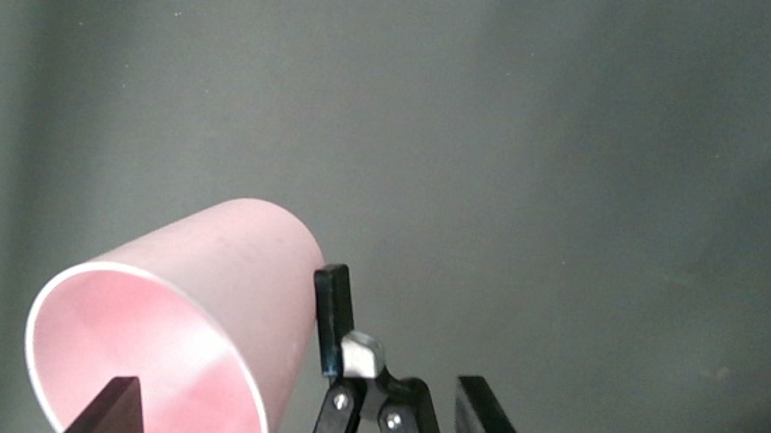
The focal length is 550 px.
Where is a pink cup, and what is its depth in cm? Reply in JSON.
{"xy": [197, 308], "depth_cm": 17.3}
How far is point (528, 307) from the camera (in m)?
0.635
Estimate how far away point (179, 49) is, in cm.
56.6
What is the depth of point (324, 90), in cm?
56.2
